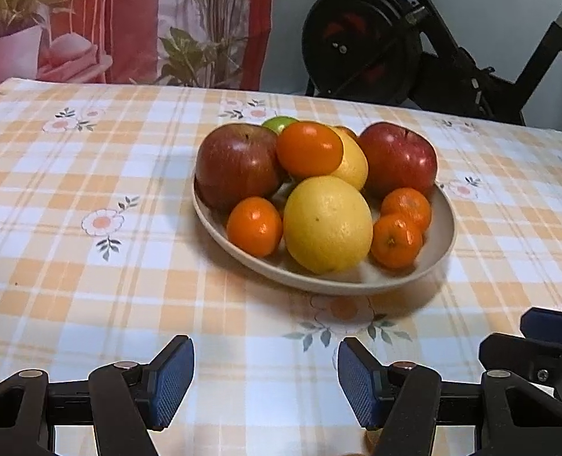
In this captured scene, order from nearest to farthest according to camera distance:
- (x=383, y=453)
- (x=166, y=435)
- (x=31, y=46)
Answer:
(x=383, y=453) → (x=166, y=435) → (x=31, y=46)

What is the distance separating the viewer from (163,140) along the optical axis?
392 mm

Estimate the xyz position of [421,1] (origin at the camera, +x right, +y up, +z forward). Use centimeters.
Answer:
(44.0, 70.2, 116.1)

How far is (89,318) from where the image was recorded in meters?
0.228

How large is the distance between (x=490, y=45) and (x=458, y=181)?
3.951 feet

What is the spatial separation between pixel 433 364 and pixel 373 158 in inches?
6.19

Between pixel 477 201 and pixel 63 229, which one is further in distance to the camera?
pixel 477 201

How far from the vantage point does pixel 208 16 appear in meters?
0.840

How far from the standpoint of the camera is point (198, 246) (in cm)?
28.6

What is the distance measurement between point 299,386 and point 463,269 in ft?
0.535

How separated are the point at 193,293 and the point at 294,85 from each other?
1574 millimetres

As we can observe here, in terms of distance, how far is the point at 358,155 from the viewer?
30.9 centimetres

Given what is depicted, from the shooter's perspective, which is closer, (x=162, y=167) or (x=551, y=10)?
(x=162, y=167)

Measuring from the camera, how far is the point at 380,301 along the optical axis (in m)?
0.270

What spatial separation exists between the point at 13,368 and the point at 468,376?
25.8 cm

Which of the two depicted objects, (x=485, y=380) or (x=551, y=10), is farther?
(x=551, y=10)

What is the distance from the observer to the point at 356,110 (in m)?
0.506

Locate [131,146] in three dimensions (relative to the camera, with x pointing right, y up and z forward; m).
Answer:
(-0.137, 0.076, 0.377)

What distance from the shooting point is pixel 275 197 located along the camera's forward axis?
317mm

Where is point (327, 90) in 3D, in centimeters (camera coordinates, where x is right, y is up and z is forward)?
(17.4, 50.5, 152.9)

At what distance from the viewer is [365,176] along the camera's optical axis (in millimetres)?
311

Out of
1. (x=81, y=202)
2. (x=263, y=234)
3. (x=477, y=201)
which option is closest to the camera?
(x=263, y=234)

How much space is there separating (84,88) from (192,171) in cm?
24.1
